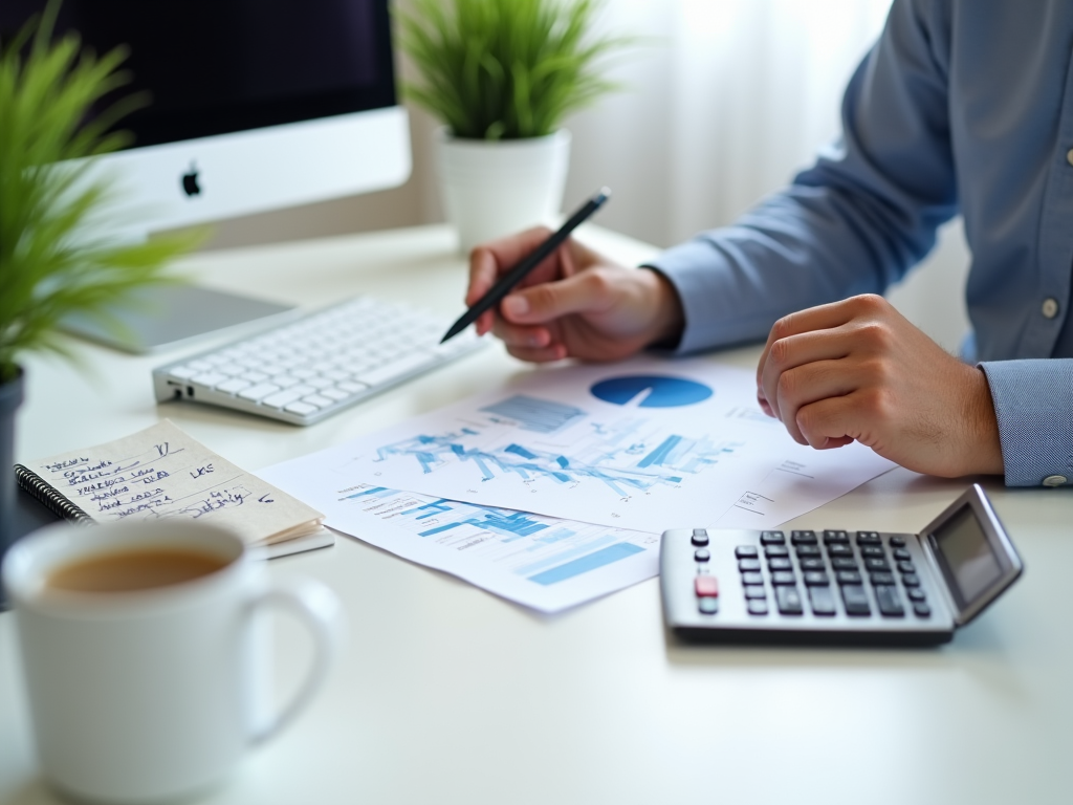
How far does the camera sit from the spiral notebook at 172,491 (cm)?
roughly 83.3 centimeters
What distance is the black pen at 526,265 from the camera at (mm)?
roughly 1041 millimeters
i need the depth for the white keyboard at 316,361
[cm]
roughly 101.9 centimeters
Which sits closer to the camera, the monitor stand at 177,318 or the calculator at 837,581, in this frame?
the calculator
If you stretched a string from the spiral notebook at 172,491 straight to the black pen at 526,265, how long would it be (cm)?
roughly 29.3 centimeters
